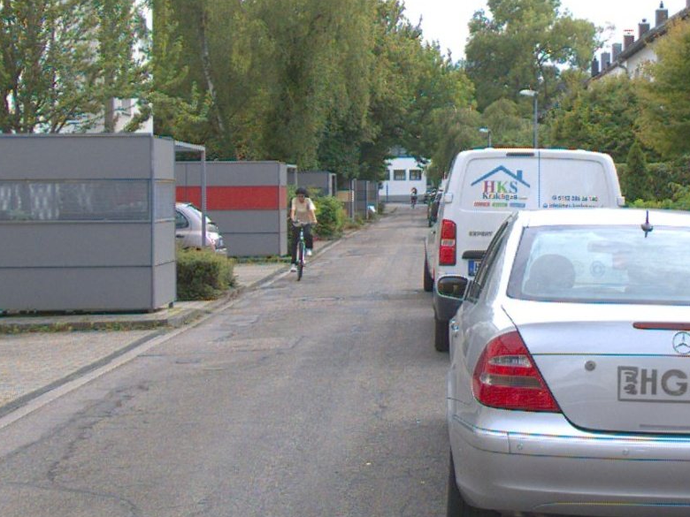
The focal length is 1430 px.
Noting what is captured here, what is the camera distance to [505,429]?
5.43 m

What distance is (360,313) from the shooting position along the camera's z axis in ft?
60.9

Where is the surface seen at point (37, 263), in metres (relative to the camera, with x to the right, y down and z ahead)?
(-4.00, 0.06, 19.32)

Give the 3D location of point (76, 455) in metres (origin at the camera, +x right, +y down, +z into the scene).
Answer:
(-1.61, 1.13, 8.94)

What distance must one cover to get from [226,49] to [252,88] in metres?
3.09

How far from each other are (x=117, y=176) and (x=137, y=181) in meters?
0.28

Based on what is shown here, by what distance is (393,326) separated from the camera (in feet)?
54.7

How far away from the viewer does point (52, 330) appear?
18.2 metres

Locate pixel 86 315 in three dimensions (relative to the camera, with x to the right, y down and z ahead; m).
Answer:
(-3.37, 0.70, 19.32)

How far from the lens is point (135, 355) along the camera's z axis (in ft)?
49.1

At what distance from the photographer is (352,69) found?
51.6 m

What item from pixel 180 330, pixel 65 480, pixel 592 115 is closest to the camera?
pixel 65 480

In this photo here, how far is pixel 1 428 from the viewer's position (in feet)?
34.2

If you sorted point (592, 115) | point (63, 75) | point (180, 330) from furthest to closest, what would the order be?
point (592, 115) > point (63, 75) > point (180, 330)

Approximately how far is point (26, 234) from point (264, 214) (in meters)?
16.1

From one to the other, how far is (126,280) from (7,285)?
154cm

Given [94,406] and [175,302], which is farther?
[175,302]

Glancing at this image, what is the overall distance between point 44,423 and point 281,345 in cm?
484

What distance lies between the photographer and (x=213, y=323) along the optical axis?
18.5 metres

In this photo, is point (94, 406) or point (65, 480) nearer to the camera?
point (65, 480)

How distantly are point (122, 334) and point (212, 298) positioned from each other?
4964 mm

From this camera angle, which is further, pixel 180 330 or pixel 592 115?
pixel 592 115

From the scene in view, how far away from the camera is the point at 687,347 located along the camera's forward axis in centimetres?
534
